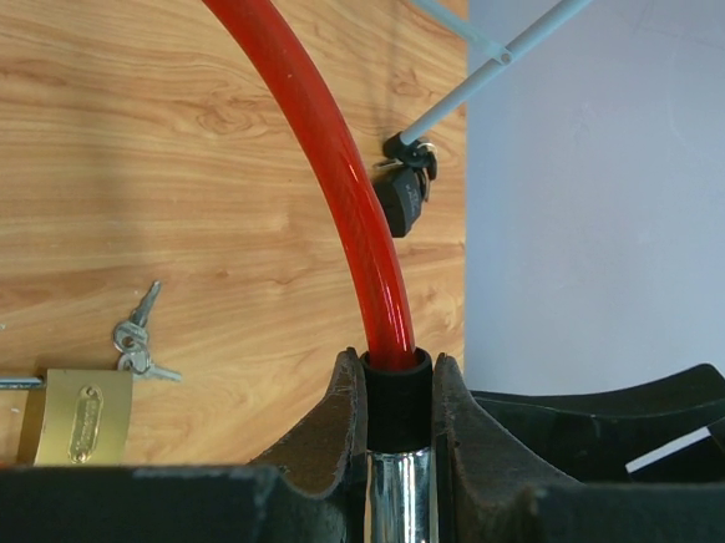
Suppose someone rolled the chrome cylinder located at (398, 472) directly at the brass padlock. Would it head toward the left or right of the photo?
left
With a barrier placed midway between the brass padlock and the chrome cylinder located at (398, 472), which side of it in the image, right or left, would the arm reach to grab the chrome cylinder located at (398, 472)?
right
